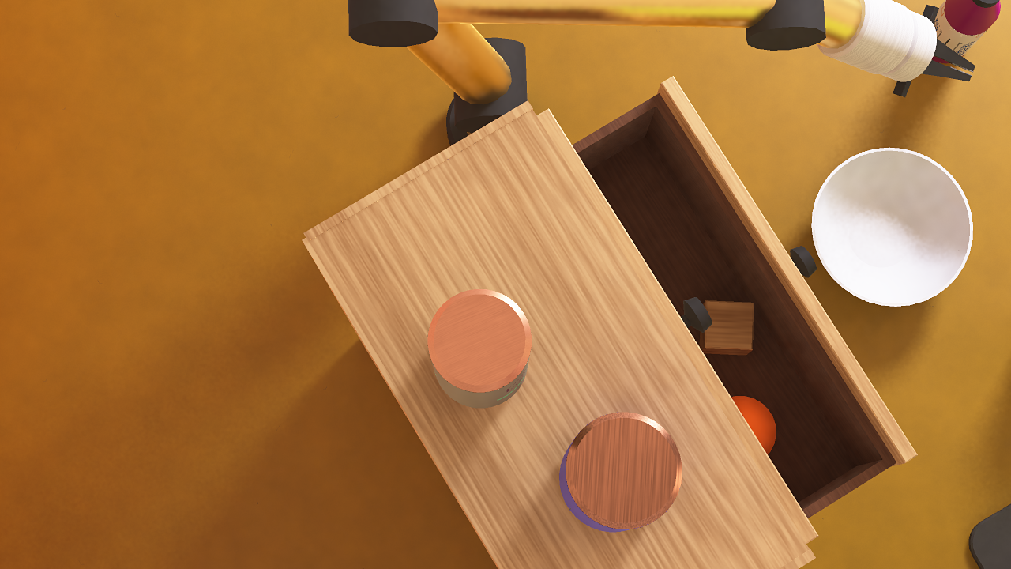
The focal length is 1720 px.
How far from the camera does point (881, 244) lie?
1791 mm

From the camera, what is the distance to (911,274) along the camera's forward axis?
1779mm

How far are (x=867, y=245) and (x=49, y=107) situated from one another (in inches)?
34.23

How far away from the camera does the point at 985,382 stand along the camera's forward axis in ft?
5.816

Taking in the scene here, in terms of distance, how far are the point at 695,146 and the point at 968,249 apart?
1.518 feet

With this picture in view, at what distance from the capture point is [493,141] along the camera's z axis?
4.041 feet

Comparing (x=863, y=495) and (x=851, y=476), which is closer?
(x=851, y=476)

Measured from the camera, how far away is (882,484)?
1.755 metres

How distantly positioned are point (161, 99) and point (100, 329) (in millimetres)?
251

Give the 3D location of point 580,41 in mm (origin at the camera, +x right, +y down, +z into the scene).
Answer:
(80, -258, 1827)

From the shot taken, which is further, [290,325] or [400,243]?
[290,325]

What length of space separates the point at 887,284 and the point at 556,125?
2.136 ft

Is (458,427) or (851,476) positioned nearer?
(458,427)

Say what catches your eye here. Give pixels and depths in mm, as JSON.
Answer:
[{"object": "bowl", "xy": [892, 227], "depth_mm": 1794}]

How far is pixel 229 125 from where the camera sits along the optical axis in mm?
1809

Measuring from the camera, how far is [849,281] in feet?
5.786

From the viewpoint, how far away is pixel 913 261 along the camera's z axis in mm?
1786

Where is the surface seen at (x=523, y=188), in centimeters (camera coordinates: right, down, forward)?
(1.3, -6.8, 122.6)
